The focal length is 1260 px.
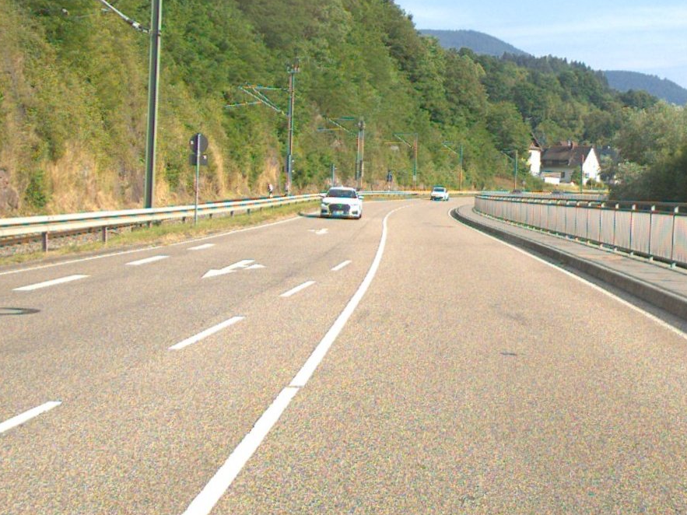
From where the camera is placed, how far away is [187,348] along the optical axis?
1142cm

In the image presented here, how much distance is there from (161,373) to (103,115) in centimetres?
5443

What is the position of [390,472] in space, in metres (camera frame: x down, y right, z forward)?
(1.06, 0.24, 6.54)

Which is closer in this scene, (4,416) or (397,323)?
(4,416)

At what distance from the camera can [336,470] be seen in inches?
262

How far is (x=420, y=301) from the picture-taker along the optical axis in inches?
629

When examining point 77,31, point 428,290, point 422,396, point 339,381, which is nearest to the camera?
point 422,396

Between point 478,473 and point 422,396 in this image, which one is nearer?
point 478,473

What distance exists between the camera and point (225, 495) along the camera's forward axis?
6245mm

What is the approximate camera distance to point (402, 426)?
7900mm

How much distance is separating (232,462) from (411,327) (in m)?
6.40

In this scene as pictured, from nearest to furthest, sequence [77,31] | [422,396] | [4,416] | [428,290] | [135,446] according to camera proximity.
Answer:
[135,446]
[4,416]
[422,396]
[428,290]
[77,31]

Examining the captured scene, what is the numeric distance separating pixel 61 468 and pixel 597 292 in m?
11.9

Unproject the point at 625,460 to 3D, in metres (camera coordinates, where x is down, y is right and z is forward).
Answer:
(1.09, 1.58, 6.97)

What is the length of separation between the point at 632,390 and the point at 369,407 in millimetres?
2072

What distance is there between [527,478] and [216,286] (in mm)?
11800

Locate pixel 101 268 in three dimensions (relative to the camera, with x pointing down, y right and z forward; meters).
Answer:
(0.16, -3.89, 21.04)

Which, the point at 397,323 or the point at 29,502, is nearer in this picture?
the point at 29,502

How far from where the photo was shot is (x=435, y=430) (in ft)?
25.2

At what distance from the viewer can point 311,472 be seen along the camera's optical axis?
6.67 metres

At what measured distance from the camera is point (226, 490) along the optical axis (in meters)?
6.33

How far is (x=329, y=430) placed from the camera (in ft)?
25.1

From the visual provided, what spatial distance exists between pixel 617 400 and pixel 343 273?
12.1 meters
